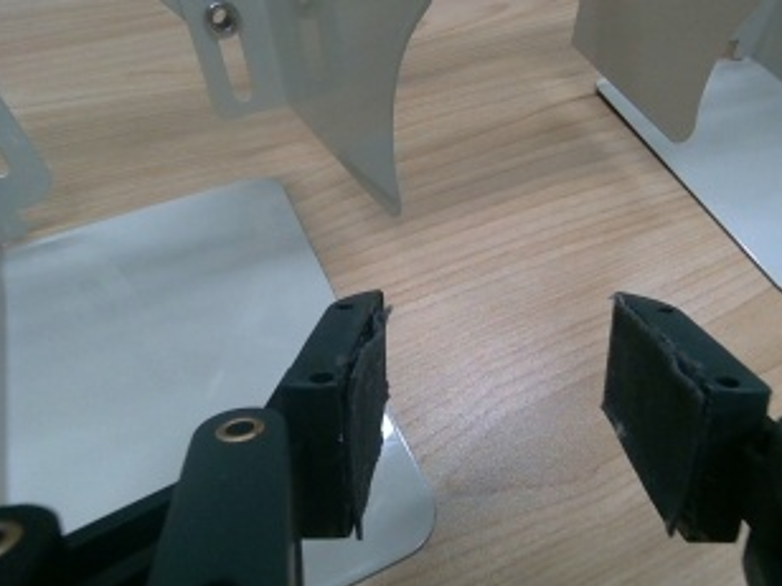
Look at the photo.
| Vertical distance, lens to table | 12.4 cm. |
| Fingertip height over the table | 3.2 cm. |
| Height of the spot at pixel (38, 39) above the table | 0.0 cm. |
